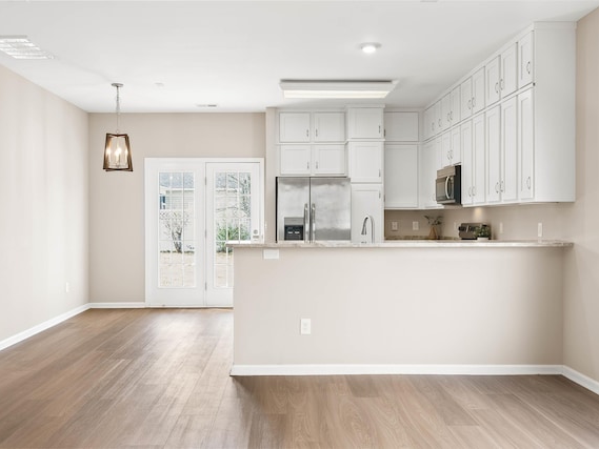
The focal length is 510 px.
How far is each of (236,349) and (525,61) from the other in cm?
321

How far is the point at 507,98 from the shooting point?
4.37 m

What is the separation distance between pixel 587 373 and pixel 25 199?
5.36m

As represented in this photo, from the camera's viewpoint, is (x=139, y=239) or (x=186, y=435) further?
(x=139, y=239)

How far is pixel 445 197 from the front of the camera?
5.71 meters

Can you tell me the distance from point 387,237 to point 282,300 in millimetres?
3420

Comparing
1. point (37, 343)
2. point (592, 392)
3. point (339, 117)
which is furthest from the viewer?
point (339, 117)

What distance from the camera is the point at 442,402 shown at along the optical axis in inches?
134

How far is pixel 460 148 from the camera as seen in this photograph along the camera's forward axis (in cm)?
548

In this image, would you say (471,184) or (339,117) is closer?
(471,184)

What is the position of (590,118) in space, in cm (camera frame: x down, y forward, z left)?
(-77, 380, -211)

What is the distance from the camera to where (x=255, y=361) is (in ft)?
13.2

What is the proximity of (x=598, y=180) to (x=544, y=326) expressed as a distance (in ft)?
3.94

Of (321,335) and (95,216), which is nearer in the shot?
(321,335)

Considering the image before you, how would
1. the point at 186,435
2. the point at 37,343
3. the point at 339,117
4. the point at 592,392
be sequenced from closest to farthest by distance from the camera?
the point at 186,435, the point at 592,392, the point at 37,343, the point at 339,117

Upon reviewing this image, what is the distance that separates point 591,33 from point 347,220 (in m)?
3.31

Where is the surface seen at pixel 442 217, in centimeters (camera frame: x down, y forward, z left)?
(-10, 719, -198)

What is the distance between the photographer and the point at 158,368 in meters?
4.18

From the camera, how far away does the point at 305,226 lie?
649 cm

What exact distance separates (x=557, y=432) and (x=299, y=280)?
1.97m

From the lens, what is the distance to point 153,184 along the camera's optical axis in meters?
7.11

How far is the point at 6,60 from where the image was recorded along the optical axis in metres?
4.71

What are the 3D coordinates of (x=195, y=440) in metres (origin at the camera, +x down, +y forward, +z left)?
(1.18, 2.79, 0.57)
